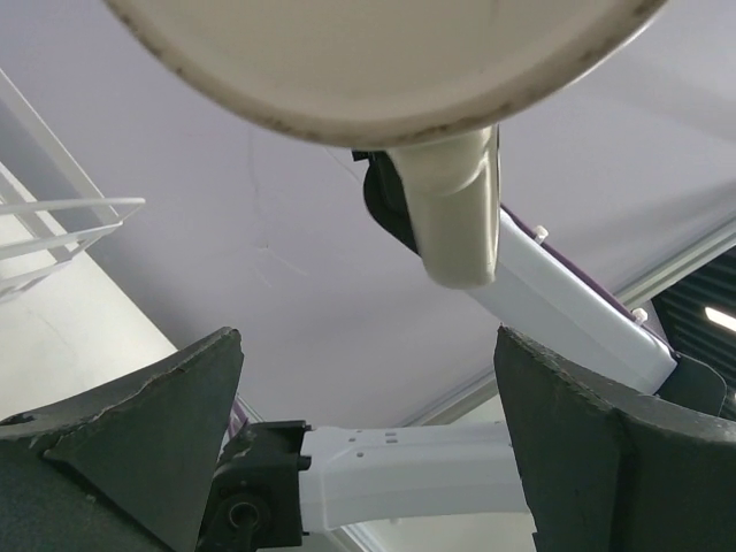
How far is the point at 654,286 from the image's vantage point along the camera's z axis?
68.7 cm

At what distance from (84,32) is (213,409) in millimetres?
538

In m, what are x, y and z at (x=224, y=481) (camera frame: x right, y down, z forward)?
(-0.096, 0.133, 0.298)

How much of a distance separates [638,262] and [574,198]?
16.6cm

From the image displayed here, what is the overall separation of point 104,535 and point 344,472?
24.8 cm

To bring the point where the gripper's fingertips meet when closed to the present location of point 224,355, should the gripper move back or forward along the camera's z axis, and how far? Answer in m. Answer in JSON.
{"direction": "back", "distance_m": 0.018}

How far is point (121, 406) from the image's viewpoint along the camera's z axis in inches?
3.22

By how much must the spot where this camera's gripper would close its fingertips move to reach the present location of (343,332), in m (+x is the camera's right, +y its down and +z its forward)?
(-0.036, 0.056, 0.490)

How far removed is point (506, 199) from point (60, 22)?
0.55m

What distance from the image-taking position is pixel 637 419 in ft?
0.24

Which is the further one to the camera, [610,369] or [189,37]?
[610,369]

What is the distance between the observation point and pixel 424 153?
71 millimetres

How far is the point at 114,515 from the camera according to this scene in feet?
0.25

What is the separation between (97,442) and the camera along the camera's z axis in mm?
71

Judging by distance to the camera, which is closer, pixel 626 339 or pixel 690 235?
pixel 626 339

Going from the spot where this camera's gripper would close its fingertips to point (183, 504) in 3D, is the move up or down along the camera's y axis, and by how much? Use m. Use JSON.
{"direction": "down", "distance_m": 0.034}

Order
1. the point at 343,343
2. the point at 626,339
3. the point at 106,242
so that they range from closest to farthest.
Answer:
the point at 626,339 < the point at 106,242 < the point at 343,343

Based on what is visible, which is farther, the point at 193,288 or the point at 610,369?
the point at 193,288

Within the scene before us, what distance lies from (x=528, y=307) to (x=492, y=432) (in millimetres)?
99

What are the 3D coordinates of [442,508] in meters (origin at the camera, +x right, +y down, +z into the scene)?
(0.052, 0.160, 0.314)

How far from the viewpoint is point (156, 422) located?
9.0 centimetres

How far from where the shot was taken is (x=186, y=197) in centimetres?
54.8

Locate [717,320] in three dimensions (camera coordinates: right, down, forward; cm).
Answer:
(245.8, 28.0, 314.4)

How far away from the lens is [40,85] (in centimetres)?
48.8

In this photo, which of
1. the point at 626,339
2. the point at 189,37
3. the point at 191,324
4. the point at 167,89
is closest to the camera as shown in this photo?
the point at 189,37

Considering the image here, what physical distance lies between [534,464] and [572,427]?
1.05 inches

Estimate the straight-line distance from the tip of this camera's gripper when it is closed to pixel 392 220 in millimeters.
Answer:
133
